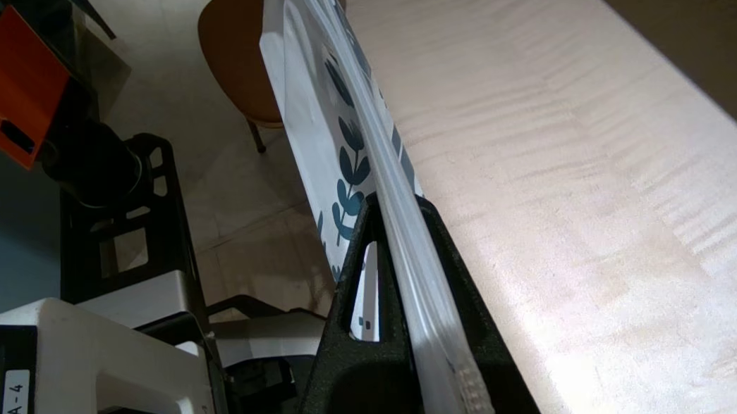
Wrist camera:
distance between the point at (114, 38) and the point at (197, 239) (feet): 3.4
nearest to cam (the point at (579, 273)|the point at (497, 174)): point at (579, 273)
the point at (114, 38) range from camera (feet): 5.7
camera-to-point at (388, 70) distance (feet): 1.2
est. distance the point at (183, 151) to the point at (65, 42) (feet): 2.4
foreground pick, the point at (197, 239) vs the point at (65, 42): point at (197, 239)
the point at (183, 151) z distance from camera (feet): 4.8
